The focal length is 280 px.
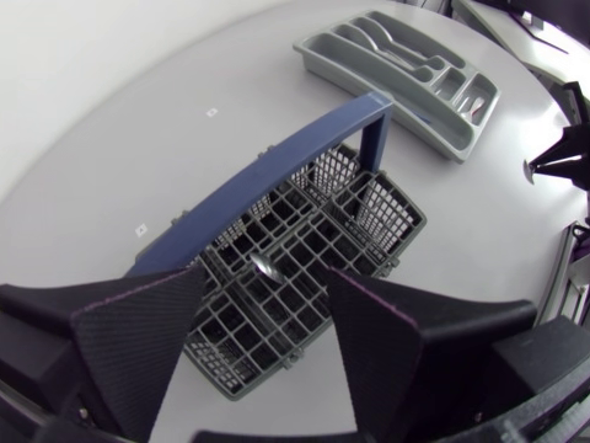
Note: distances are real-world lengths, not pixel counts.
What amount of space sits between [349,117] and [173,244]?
11.5cm

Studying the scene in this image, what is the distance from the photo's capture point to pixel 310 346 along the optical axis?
294 mm

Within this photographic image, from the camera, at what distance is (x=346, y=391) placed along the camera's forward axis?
0.887 feet

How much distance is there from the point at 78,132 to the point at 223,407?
0.601 m

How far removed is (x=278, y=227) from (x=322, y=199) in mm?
44

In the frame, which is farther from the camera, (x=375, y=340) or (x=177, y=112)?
(x=177, y=112)

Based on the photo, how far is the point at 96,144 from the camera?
1.419 ft

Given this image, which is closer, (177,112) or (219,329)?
(219,329)

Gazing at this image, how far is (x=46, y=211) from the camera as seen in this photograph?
14.81 inches

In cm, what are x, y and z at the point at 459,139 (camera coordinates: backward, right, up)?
(-40.0, 28.1, 13.3)

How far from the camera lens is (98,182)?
0.395m

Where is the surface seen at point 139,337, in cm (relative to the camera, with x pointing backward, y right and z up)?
(-6.2, -4.1, -3.2)

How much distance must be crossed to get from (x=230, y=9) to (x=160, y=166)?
1.626 ft

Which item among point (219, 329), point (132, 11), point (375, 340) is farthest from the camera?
point (132, 11)

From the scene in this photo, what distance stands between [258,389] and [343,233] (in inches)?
8.10

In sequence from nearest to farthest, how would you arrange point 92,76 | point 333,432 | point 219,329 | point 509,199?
point 219,329
point 333,432
point 509,199
point 92,76

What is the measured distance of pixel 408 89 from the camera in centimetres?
41.8

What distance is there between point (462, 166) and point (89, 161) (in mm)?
663

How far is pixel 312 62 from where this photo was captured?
1.447 feet

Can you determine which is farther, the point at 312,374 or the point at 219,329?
the point at 312,374

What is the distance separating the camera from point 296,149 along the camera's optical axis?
0.445 ft

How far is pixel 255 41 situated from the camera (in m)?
0.540

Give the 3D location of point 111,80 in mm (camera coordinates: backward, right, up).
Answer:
(-477, -421, 317)
